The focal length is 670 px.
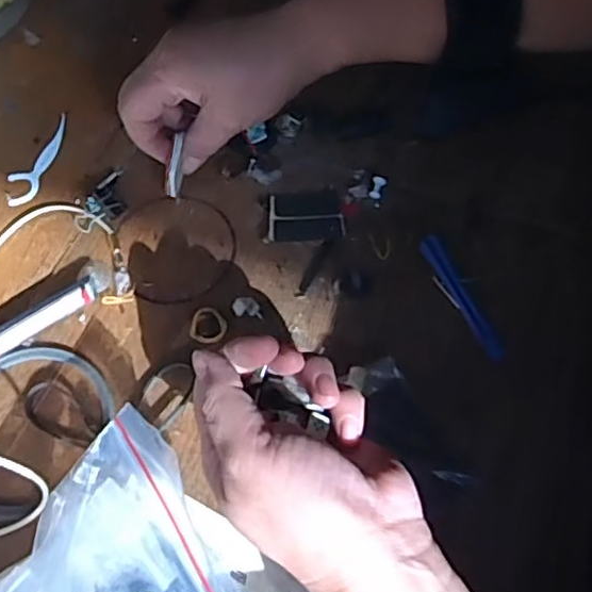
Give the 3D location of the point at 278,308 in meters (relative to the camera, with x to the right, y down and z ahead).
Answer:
(-0.010, 0.007, 0.378)

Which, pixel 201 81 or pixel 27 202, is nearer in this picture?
pixel 201 81

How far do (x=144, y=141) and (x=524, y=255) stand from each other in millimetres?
230

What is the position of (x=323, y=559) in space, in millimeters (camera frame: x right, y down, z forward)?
(10, 93, 240)

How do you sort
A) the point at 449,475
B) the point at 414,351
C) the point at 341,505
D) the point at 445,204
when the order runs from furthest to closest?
the point at 445,204 > the point at 414,351 > the point at 449,475 > the point at 341,505

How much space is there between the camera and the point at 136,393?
0.355 metres

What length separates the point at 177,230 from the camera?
0.402 m

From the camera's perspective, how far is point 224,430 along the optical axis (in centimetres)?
25.9

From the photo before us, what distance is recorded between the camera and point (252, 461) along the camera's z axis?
0.247 m

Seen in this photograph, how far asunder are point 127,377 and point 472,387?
0.605 ft

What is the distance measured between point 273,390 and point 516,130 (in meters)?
0.241

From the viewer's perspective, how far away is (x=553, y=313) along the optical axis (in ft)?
1.223

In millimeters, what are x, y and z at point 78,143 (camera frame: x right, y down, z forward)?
(-143, -100, 433)

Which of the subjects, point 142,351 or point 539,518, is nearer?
point 539,518

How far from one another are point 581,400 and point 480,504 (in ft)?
0.274

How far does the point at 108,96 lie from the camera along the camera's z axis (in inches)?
17.74

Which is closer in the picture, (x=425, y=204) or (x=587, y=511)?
(x=587, y=511)

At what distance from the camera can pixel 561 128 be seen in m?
0.417

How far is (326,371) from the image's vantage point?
29.1 centimetres

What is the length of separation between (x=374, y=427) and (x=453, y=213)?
0.144 m

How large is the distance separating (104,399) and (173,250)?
0.096m

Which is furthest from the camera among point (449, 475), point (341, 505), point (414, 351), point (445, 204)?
point (445, 204)

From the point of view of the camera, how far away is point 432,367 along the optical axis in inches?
14.13
